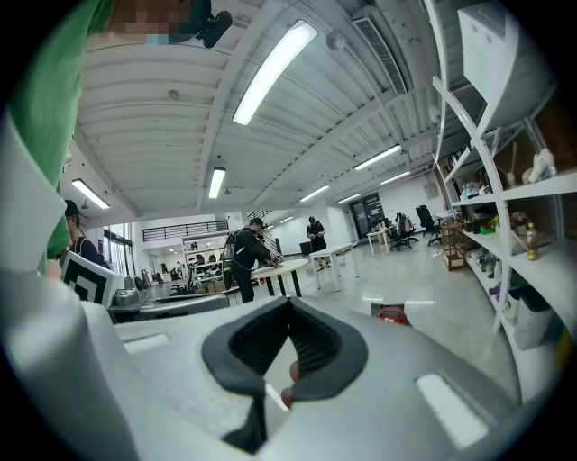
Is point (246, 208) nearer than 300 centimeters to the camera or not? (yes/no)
no
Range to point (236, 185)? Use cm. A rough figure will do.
about 345 centimeters
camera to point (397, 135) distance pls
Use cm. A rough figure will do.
about 211 centimeters
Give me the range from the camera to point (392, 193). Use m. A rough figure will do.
about 4.52 meters
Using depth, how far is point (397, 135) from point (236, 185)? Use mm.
about 4076 millimeters
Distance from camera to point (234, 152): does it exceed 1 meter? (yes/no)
yes
